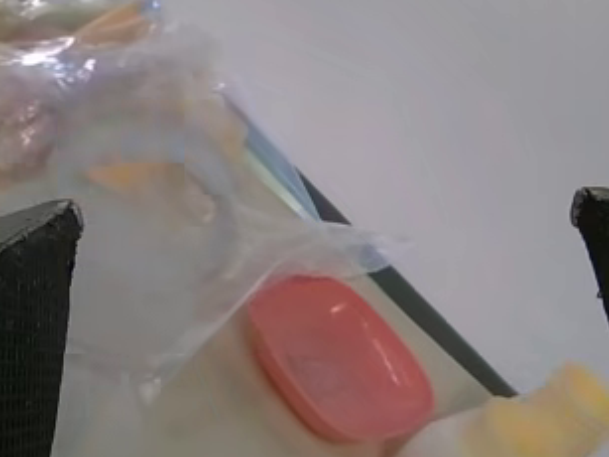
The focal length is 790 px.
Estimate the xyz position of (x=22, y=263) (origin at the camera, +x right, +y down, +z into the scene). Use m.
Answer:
(-0.029, 0.004, 0.080)

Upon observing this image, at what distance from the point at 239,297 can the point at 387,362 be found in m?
0.15

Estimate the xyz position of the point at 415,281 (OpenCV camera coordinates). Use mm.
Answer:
(104, 49, 760)

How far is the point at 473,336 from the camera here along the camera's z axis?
0.74 meters

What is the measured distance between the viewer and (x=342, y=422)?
50.6 centimetres

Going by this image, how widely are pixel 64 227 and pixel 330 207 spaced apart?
69.4 centimetres

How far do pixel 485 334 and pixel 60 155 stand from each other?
1.380 feet

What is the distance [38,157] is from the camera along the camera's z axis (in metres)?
0.50

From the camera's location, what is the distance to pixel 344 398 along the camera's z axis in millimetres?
539

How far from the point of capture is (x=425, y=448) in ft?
1.68

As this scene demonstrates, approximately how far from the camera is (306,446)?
1.634 ft

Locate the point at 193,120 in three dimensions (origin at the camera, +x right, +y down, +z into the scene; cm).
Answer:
(-8.7, -8.5, 60.8)

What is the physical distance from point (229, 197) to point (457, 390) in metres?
0.30

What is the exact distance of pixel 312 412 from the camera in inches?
19.51

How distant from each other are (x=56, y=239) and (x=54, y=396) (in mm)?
18

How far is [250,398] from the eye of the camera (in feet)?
1.65

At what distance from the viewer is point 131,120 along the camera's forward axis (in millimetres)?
564
